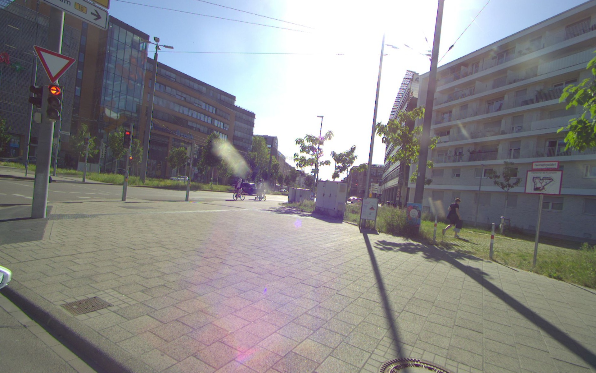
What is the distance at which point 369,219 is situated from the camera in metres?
12.9

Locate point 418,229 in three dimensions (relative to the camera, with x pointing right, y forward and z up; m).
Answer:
(4.62, 11.83, -1.29)

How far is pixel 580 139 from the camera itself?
26.6ft

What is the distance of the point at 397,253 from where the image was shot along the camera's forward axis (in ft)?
25.7

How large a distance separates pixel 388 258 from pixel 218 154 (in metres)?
32.3

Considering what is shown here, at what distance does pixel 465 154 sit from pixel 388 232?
1350 inches

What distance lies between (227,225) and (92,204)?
5.88m

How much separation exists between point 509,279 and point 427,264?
5.02ft

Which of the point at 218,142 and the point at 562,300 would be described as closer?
the point at 562,300

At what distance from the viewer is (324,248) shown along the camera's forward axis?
24.1 ft

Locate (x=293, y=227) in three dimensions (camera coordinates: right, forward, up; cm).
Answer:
(-21, 1078, -110)

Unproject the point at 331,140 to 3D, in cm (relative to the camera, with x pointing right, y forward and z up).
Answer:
(258, 2489, 424)

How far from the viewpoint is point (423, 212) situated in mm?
11766

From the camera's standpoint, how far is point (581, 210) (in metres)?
28.1

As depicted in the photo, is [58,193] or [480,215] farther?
[480,215]

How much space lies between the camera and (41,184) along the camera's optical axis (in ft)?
56.5

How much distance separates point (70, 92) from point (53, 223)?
6610cm

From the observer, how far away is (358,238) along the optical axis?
9704 millimetres

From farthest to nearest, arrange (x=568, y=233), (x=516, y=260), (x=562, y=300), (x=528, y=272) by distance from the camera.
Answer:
(x=568, y=233)
(x=516, y=260)
(x=528, y=272)
(x=562, y=300)

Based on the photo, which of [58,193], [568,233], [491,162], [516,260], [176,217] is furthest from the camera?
[491,162]

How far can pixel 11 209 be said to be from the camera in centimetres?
869

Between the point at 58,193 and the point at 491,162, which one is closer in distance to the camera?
the point at 58,193

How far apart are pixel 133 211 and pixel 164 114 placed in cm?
7193
